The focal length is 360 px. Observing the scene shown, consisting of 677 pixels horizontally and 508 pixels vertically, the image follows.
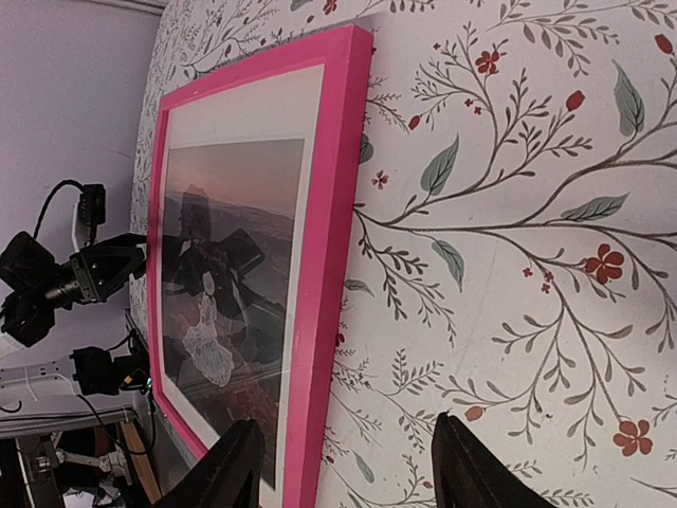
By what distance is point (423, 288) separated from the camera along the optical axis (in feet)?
0.592

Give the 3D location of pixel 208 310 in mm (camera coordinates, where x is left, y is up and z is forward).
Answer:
(132, -58, 342)

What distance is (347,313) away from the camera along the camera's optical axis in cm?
22.1

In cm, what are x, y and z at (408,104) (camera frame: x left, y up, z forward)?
(-3.7, 8.0, 18.2)

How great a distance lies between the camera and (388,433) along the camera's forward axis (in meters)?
0.198

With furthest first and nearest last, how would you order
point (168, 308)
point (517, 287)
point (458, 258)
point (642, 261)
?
point (168, 308)
point (458, 258)
point (517, 287)
point (642, 261)

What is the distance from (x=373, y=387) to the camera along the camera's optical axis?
206mm

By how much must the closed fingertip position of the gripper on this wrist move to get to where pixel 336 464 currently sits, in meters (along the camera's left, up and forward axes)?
(0.004, -0.102, 0.139)

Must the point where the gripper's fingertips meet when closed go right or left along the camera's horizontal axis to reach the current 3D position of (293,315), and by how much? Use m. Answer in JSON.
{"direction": "left", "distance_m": 0.034}

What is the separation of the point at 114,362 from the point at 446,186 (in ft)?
2.215

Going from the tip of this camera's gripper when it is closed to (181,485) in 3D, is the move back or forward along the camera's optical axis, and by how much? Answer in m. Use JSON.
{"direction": "back", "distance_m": 0.034}

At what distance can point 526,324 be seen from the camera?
0.141 meters

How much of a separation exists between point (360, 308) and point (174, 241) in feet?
0.964

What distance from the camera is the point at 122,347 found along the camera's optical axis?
0.782m

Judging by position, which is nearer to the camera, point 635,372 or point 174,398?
point 635,372

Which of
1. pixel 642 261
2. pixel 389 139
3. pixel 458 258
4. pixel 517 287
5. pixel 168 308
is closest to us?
pixel 642 261

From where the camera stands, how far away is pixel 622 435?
0.105m

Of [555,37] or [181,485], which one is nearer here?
[181,485]

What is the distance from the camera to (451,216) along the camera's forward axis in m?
0.168

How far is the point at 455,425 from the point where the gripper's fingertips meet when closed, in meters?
0.031

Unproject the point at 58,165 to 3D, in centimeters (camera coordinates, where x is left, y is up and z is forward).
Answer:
(60.5, 18.6, 59.6)

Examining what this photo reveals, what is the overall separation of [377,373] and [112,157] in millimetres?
768

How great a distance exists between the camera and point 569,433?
0.123 metres

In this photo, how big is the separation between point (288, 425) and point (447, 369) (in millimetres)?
136

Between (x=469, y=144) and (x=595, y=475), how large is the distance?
166 mm

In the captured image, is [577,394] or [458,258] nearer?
[577,394]

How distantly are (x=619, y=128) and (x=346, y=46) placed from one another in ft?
0.502
